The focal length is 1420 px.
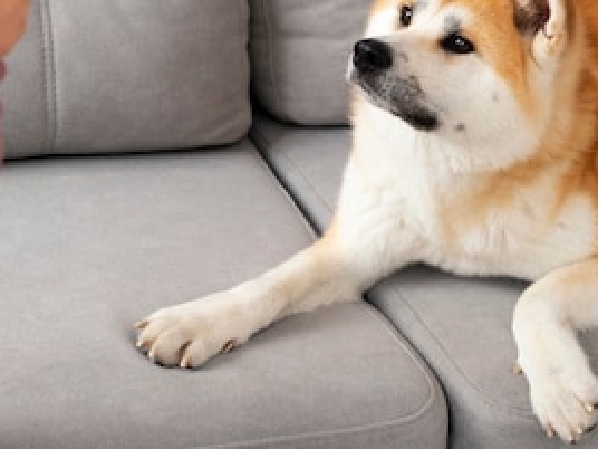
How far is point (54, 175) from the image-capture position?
6.26 ft

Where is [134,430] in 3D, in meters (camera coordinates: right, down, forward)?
(-0.16, 0.20, 1.39)

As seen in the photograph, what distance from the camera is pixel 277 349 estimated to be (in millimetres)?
1538

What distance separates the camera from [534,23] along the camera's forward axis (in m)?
1.58

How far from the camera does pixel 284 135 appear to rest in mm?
2105

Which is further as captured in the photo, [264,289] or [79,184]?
[79,184]

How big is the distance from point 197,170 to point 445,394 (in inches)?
22.4

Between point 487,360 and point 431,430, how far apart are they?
0.37 ft

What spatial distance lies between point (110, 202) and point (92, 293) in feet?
0.84

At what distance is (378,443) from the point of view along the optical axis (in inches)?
57.6

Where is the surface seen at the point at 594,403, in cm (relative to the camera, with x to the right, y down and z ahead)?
(31, 18, 150)

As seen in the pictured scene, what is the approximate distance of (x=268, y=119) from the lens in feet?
7.09

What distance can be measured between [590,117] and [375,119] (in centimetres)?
26

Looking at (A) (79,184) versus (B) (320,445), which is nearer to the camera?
(B) (320,445)

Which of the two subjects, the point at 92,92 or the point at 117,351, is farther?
the point at 92,92

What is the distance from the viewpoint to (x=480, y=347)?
62.1 inches

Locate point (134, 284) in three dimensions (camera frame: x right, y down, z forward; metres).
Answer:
(-0.19, 0.07, 1.63)

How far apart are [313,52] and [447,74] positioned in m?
0.53

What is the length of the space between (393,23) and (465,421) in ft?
1.51

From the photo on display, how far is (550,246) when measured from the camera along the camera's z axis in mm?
1683

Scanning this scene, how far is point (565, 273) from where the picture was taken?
5.42 feet
